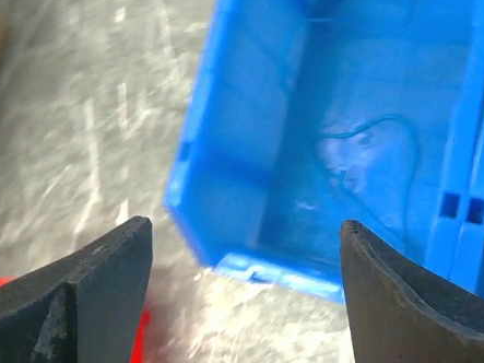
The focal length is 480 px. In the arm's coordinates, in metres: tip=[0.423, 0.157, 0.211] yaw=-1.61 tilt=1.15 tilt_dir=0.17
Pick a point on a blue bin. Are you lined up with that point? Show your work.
Blue bin: pixel (344, 71)
Where the gripper would land if lowered vertically: (375, 255)
Gap right in the image ~ -0.015 m
Gap up in the image ~ 0.136 m
Image right, in the arm's axes = (cos(yaw), sin(yaw)) = (cos(-1.61), sin(-1.61)) = (-0.039, -0.999)
Image up, in the arm's axes = (-sin(yaw), cos(yaw)) = (0.999, -0.039)
Move = gap right * image right + gap up * image up = -0.015 * (-0.039, -0.999) + 0.136 * (0.999, -0.039) = (0.136, 0.010) m
New position = tip + move = (0.423, 0.157) + (0.136, 0.010) = (0.559, 0.167) m
Length of the move = sqrt(0.136**2 + 0.010**2) = 0.136 m
Lined up (within 0.02 m)? 0.136 >= 0.02, so no
